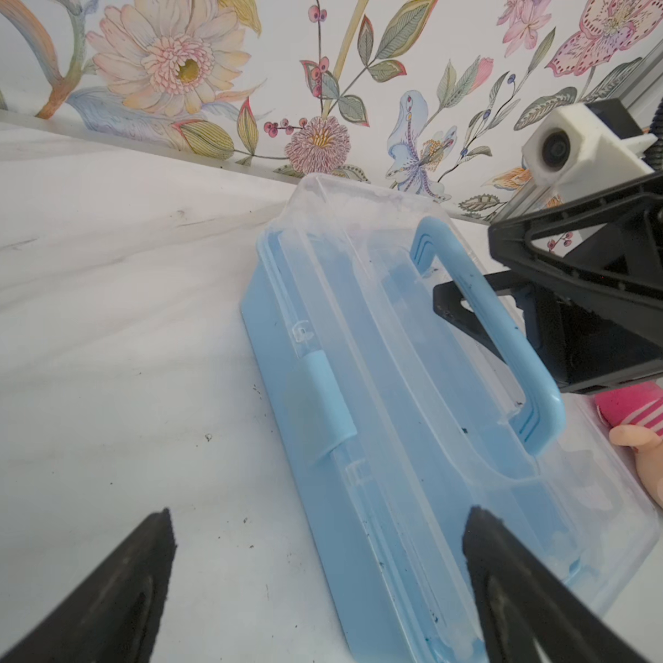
(1) How far away does the blue latch sit from the point where this was shot, in cm?
Solution: About 20.2cm.
(2) How far to the side of the end effector does the blue latch lie, in cm?
Solution: 0.2cm right.
